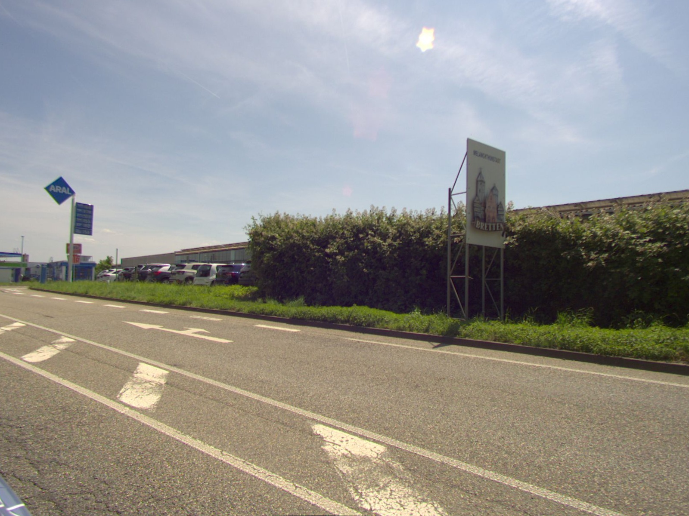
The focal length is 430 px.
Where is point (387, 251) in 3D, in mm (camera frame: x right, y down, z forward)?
(1206, -172, 12257)

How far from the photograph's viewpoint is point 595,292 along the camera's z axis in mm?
9873

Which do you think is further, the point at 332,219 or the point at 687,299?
the point at 332,219

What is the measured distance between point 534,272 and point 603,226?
179 cm

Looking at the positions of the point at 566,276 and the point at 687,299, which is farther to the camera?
the point at 566,276

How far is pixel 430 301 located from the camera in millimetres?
12519

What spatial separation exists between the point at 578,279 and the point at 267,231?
10.4 meters

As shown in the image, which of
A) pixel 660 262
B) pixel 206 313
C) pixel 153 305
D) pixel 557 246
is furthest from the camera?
pixel 153 305

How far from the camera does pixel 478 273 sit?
11548 millimetres

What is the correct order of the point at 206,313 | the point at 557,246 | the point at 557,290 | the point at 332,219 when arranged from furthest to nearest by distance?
the point at 332,219, the point at 206,313, the point at 557,290, the point at 557,246

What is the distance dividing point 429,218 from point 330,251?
3.41 m

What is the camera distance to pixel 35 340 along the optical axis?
8735mm

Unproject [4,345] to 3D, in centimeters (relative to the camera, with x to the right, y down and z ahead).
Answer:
(-670, 168, 812)

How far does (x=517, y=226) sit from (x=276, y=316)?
6.44 meters

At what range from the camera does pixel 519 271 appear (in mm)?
11816

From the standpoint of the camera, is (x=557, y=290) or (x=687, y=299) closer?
(x=687, y=299)

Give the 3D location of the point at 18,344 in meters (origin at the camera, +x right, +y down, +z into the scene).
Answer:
(-6.53, 1.69, 8.28)

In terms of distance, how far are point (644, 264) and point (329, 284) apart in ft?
26.5

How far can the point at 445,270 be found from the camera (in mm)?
11528

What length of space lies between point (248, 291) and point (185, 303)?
3460 mm

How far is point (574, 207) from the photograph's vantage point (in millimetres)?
23739

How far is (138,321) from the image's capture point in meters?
12.1

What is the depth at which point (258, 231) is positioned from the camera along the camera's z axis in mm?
16572
